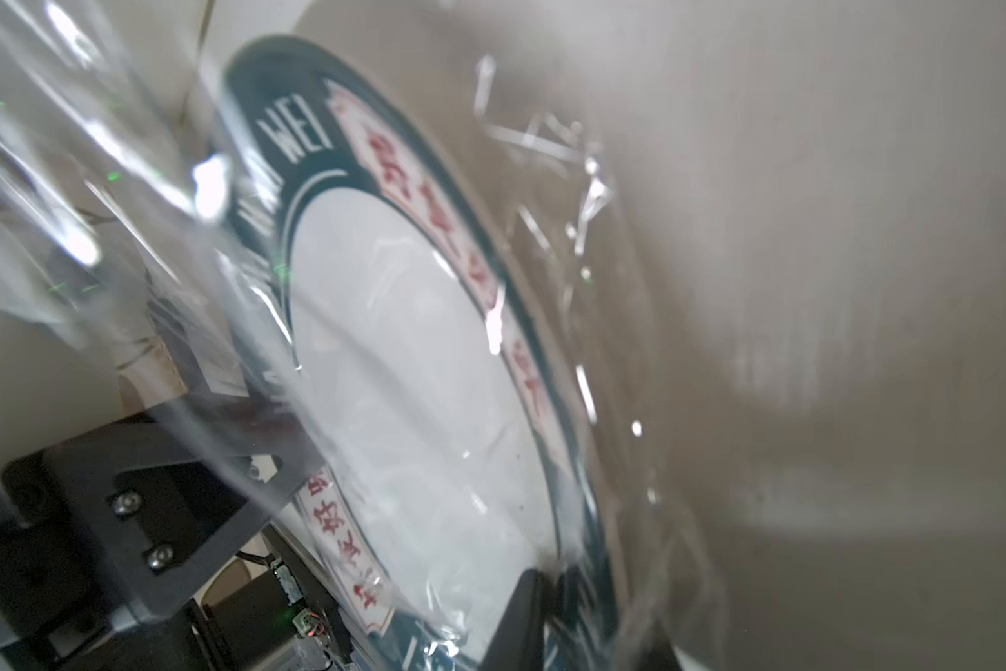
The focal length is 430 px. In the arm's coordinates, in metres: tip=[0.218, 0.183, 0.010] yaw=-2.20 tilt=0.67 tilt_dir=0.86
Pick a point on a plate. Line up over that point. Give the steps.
Plate: at (429, 366)
Where the gripper would land: (571, 597)
Gap right in the image ≈ -0.037 m
Gap up in the image ≈ 0.042 m
Image right, in the arm's axes = (cos(yaw), sin(yaw)) = (cos(-2.20), sin(-2.20)) = (-0.589, -0.808)
Image up, in the arm's axes = (-sin(yaw), cos(yaw)) = (0.808, -0.589)
Move = gap right × image right + gap up × image up = -0.037 × (-0.589, -0.808) + 0.042 × (0.808, -0.589) = (0.056, 0.005) m
Goal = tip + move = (0.218, 0.183) + (0.056, 0.005) = (0.274, 0.188) m
Distance to move = √(0.056² + 0.005²) = 0.056 m
Lined up already (within 0.02 m)? 0.056 ≥ 0.02, so no
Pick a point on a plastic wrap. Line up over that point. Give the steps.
Plastic wrap: at (373, 243)
Where the gripper would land: (571, 597)
Gap right in the image ≈ -0.047 m
Gap up in the image ≈ 0.067 m
Image right, in the arm's axes = (cos(yaw), sin(yaw)) = (cos(-2.20), sin(-2.20)) = (-0.589, -0.808)
Image up, in the arm's axes = (-sin(yaw), cos(yaw)) = (0.808, -0.589)
Move = gap right × image right + gap up × image up = -0.047 × (-0.589, -0.808) + 0.067 × (0.808, -0.589) = (0.082, -0.001) m
Goal = tip + move = (0.218, 0.183) + (0.082, -0.001) = (0.300, 0.182) m
Distance to move = √(0.082² + (-0.001)²) = 0.082 m
Lined up already (within 0.02 m)? 0.082 ≥ 0.02, so no
